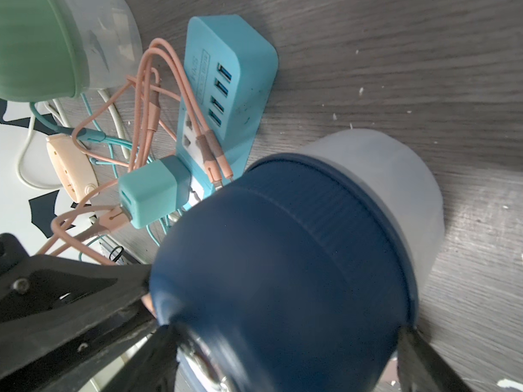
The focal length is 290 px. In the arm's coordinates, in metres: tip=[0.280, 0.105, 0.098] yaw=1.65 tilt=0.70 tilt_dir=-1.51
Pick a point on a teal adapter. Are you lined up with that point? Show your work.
Teal adapter: at (154, 188)
Spot straight below the gripper: (302, 339)
Error right in the picture ≈ -0.158 m
Error up in the picture ≈ -0.012 m, ignoring height (the point only appears above the landing spot because of the viewpoint)
Picture right, in the arm's axes = (cos(yaw), sin(yaw)) = (cos(1.65), sin(1.65)) = (-0.079, 0.997)
Picture up, in the arm's axes = (-sin(yaw), cos(yaw)) = (-0.997, -0.079)
Move = error right × picture right + error up × picture up = -0.158 × (-0.079, 0.997) + (-0.012) × (-0.997, -0.079) = (0.024, -0.157) m
Goal = tip + move = (0.280, 0.105) + (0.024, -0.157) = (0.304, -0.052) m
Length of the move = √(0.024² + (-0.157)²) = 0.159 m
Lined up (within 0.02 m)? 0.159 ≥ 0.02, so no
